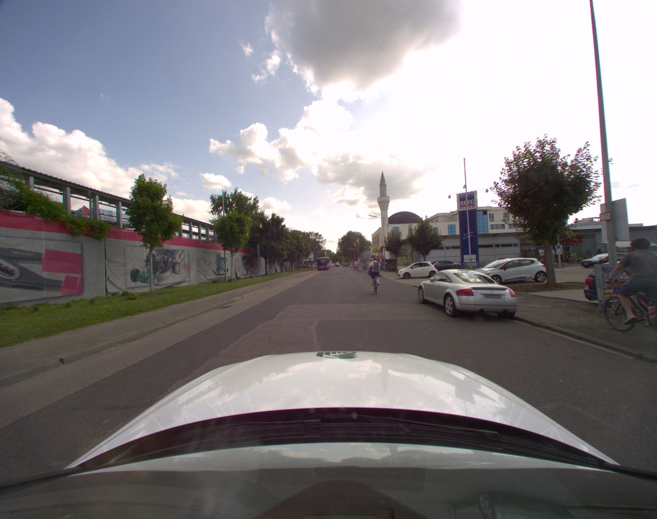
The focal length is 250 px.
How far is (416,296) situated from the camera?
36.2 ft

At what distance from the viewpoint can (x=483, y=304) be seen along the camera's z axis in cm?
642

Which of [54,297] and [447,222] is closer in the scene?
[54,297]

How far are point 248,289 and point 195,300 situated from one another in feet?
17.9

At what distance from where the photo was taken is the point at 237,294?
15.6m

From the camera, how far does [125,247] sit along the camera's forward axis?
15.1 metres

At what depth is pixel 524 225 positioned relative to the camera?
12.8 meters

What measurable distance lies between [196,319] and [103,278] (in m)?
9.30

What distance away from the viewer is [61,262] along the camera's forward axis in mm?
11613

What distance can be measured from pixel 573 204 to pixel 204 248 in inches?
1056

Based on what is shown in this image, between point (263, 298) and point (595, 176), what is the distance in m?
15.8

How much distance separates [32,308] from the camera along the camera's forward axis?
10.2 metres

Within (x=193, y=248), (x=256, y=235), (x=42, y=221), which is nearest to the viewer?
(x=42, y=221)

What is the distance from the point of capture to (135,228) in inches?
550

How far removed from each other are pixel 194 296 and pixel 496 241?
4052 cm

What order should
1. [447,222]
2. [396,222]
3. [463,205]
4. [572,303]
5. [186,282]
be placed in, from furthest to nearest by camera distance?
[396,222] > [447,222] > [186,282] > [463,205] > [572,303]

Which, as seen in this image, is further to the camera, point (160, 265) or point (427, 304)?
point (160, 265)

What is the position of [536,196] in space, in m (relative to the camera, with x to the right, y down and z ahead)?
(9.51, -2.85, 11.51)

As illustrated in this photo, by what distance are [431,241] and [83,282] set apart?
28.7 meters

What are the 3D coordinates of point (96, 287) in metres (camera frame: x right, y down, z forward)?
(-12.76, 1.56, 13.25)

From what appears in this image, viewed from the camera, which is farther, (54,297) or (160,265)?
(160,265)

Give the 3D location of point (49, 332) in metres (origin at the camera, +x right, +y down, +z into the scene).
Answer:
(-7.75, 2.00, 6.72)

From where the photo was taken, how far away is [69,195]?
12744 mm
